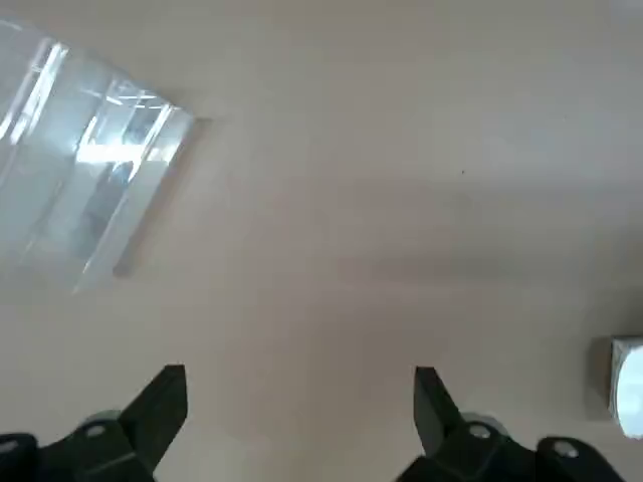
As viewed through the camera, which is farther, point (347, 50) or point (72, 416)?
point (72, 416)

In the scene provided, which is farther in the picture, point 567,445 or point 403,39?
point 403,39

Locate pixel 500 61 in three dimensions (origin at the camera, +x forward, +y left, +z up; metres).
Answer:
(0.464, -0.213, 0.222)

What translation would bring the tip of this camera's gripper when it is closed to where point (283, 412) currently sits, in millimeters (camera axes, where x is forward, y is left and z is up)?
(390, 47, -182)

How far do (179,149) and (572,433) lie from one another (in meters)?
0.664

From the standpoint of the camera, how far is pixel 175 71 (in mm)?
465

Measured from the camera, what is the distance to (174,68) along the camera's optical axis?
0.464m

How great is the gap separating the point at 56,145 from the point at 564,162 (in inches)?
24.50

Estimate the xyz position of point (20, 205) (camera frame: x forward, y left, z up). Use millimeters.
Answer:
(477, 374, 51)

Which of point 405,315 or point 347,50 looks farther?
point 405,315

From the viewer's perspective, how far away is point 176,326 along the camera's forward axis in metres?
0.523

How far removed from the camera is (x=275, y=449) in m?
0.556

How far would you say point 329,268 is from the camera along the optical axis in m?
0.509

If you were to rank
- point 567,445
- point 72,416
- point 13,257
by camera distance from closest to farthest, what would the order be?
point 567,445 → point 13,257 → point 72,416

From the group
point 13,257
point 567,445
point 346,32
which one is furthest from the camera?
point 13,257

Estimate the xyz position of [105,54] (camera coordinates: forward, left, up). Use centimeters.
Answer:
(45.7, 25.7, 22.7)

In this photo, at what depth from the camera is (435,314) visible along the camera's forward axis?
1.708ft

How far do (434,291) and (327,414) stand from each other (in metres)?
0.228

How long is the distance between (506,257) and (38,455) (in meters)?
0.517

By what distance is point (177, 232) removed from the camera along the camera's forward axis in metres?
0.500

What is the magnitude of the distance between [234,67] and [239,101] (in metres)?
0.040

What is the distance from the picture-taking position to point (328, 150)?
48.3 centimetres

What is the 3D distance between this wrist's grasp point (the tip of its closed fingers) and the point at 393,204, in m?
0.367

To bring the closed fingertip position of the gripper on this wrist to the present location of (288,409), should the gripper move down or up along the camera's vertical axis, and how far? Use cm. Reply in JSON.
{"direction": "down", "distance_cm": 17.8}

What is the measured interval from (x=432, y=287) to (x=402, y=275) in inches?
1.72

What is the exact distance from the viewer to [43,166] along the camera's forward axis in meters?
0.467

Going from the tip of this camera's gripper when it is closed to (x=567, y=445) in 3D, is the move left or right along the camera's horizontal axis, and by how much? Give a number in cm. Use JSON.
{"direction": "right", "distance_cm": 6.5}
